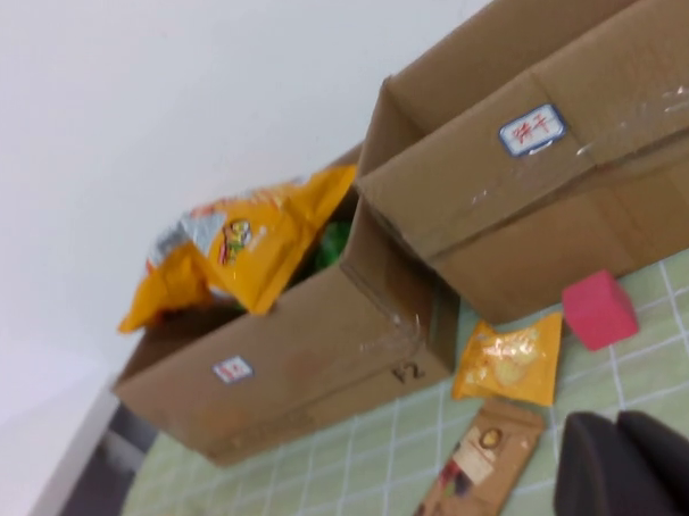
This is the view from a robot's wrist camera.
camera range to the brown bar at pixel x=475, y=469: 490 millimetres
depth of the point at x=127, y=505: 832 millimetres
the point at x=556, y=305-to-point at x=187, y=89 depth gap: 139 millimetres
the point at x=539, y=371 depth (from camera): 516 millimetres
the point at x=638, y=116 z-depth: 458 millimetres
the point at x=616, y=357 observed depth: 499 millimetres
